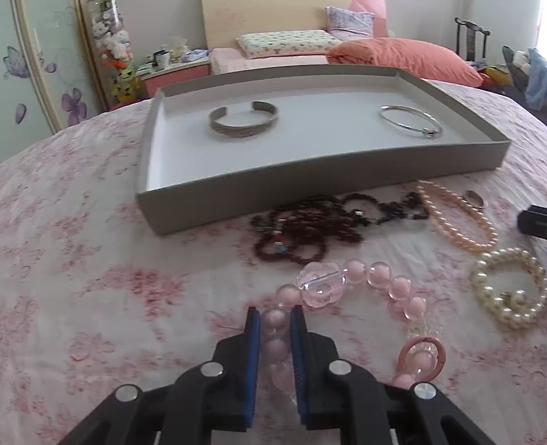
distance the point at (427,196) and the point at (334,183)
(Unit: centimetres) Best guess: 6.9 cm.
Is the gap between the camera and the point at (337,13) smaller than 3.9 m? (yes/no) Yes
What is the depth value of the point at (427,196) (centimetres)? I'd estimate 17.4 cm.
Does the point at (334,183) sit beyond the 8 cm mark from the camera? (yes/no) Yes
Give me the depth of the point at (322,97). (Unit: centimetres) 30.6 cm or so.
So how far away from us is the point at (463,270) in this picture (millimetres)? 141 mm, roughly.
